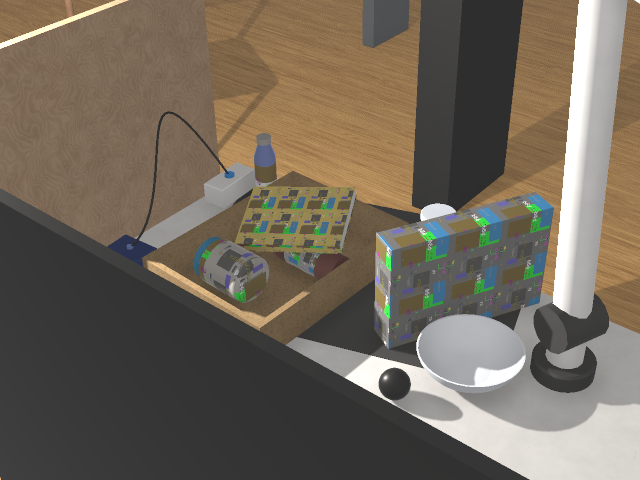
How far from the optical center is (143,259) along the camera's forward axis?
165.1cm

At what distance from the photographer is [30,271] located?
1257 mm

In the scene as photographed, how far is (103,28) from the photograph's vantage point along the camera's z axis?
68.33 inches

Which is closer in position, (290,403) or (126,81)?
(290,403)

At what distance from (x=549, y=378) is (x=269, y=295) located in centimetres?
52.1

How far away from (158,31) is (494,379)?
3.154 feet

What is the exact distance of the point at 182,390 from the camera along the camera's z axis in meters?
1.128

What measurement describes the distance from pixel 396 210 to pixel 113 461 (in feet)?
2.642

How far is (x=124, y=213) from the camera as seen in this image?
1.956 meters

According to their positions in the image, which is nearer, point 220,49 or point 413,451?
point 413,451

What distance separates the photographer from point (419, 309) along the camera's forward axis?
5.014 ft

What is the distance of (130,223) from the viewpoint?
198.1 cm

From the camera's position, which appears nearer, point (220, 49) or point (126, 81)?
point (126, 81)

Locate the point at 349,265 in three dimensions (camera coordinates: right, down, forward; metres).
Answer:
(0.052, 0.045, 1.624)

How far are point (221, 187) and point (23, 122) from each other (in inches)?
16.57

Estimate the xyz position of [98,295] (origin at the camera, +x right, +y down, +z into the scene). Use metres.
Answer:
(-0.280, 0.070, 1.156)

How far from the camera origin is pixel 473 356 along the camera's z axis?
5.006 ft
